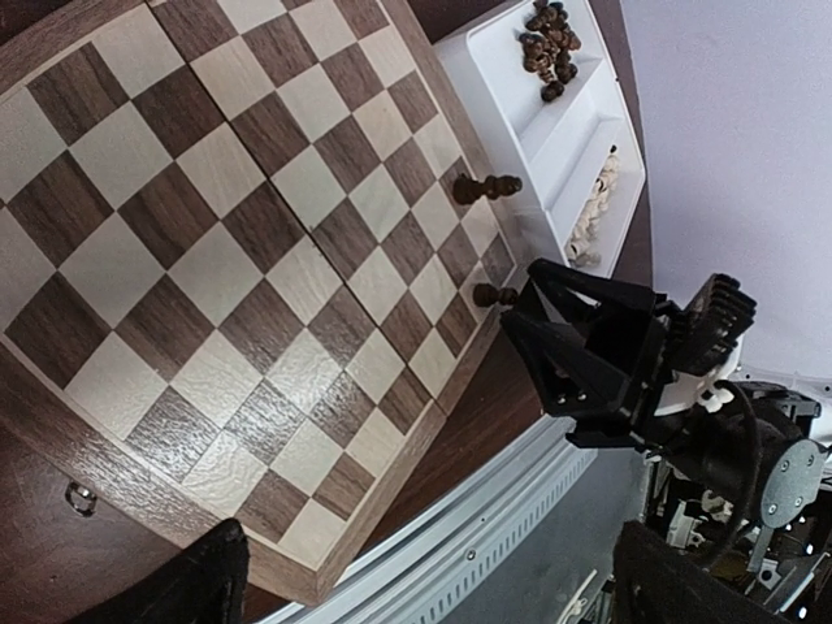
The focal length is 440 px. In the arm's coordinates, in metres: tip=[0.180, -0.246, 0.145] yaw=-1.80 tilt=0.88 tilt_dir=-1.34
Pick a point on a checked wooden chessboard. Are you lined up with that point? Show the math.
Checked wooden chessboard: at (243, 260)
Where the gripper would land if lowered straight down: (238, 434)
Gap right in the picture ≈ 0.004 m
Gap up in the picture ≈ 0.074 m
Picture right, in the arm's axes = (cos(yaw), sin(yaw)) = (cos(-1.80), sin(-1.80)) = (-0.227, -0.974)
Picture up, in the arm's axes = (-sin(yaw), cos(yaw)) = (0.974, -0.227)
Move = gap right × picture right + gap up × picture up = 0.004 × (-0.227, -0.974) + 0.074 × (0.974, -0.227) = (0.071, -0.021) m
Target = tip + move = (0.180, -0.246) + (0.071, -0.021) = (0.251, -0.267) m
Length of the move = √(0.071² + (-0.021)²) = 0.074 m
Lined up (within 0.02 m)? 0.074 ≥ 0.02, so no
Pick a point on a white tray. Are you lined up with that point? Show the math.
White tray: at (564, 146)
Where the gripper would land if lowered straight down: (238, 434)
Gap right in the picture ≈ 0.330 m
Gap up in the picture ≈ 0.211 m
Picture right, in the arm's axes = (cos(yaw), sin(yaw)) = (cos(-1.80), sin(-1.80)) = (-0.227, -0.974)
Picture up, in the arm's axes = (-sin(yaw), cos(yaw)) = (0.974, -0.227)
Move = gap right × picture right + gap up × picture up = 0.330 × (-0.227, -0.974) + 0.211 × (0.974, -0.227) = (0.131, -0.369) m
Target = tip + move = (0.180, -0.246) + (0.131, -0.369) = (0.311, -0.615) m
Length of the move = √(0.131² + (-0.369)²) = 0.392 m
Lined up (within 0.02 m)? 0.392 ≥ 0.02, so no
